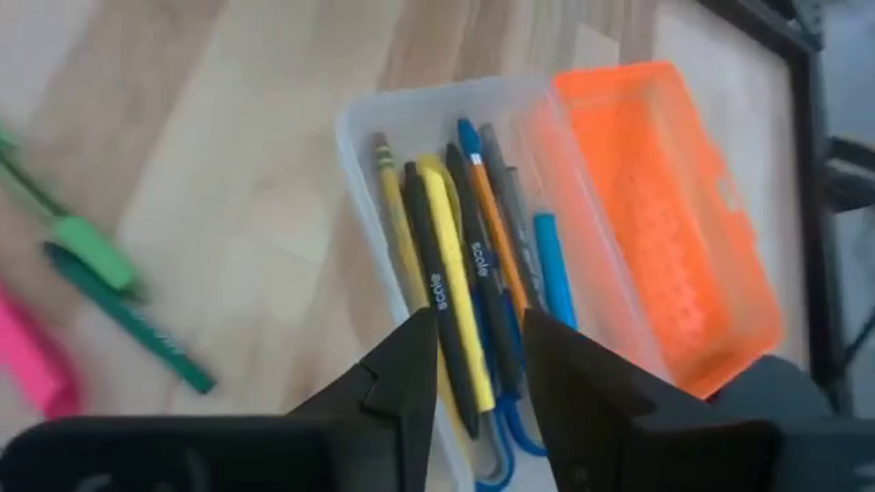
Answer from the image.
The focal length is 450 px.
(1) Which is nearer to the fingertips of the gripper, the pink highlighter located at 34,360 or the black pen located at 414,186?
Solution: the black pen
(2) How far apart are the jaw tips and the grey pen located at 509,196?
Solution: 6.3 inches
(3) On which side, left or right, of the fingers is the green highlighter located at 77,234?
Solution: left
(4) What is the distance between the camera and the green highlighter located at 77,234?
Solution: 6.8 inches
